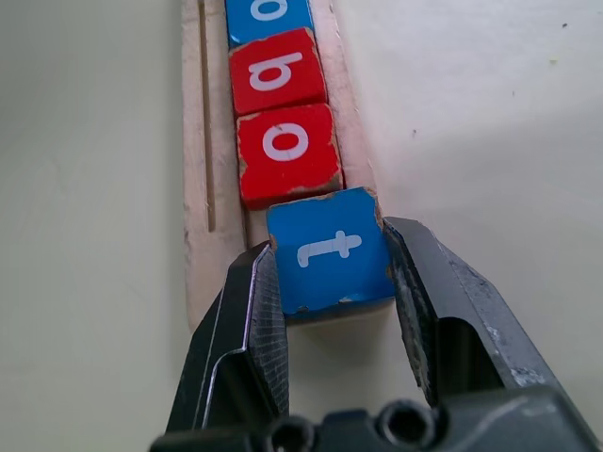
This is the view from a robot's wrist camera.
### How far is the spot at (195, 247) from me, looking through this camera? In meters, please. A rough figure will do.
0.11 m

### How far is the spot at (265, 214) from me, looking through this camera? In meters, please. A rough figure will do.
0.11 m

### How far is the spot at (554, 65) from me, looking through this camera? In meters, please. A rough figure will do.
0.13 m

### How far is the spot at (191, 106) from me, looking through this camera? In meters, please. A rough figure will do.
0.13 m

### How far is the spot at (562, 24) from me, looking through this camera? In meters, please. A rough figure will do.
0.14 m

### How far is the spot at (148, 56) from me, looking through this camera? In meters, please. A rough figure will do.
0.14 m

